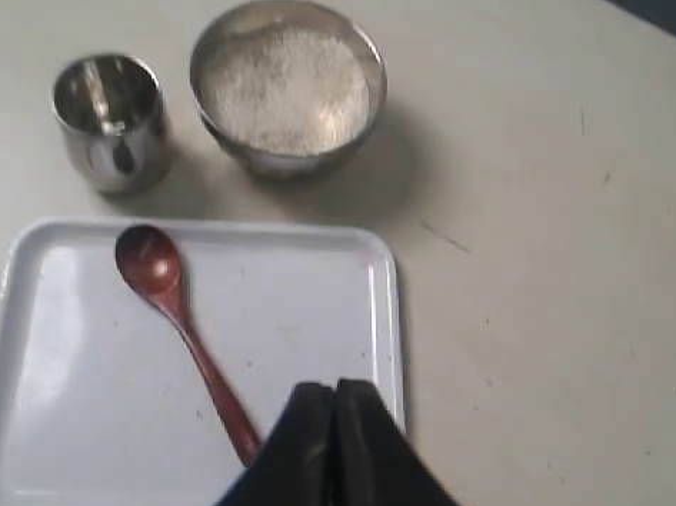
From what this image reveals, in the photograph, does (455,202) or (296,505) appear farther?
(455,202)

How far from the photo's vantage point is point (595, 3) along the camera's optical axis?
64.6 cm

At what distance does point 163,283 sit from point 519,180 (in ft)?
0.925

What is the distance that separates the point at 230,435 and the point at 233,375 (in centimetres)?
3.9

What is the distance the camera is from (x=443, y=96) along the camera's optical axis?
1.900 feet

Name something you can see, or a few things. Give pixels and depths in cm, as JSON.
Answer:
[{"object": "spoon handle", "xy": [186, 333], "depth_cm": 46.1}]

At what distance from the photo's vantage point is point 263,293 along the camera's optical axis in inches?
19.06

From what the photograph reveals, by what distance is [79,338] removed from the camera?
45.9 cm

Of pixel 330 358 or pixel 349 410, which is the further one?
pixel 330 358

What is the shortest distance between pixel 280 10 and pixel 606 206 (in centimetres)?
29.1

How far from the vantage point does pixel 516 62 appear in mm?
604

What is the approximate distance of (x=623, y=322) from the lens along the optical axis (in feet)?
1.673

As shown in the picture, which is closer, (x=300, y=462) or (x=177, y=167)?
(x=300, y=462)

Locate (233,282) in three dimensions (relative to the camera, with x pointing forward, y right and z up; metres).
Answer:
(0.486, -0.072, -0.020)

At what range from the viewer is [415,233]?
1.713 ft

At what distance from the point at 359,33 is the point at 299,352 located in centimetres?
23.3

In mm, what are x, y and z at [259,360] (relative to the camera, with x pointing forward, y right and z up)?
(462, -51, -71)

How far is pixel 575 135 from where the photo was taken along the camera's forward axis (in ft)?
1.896
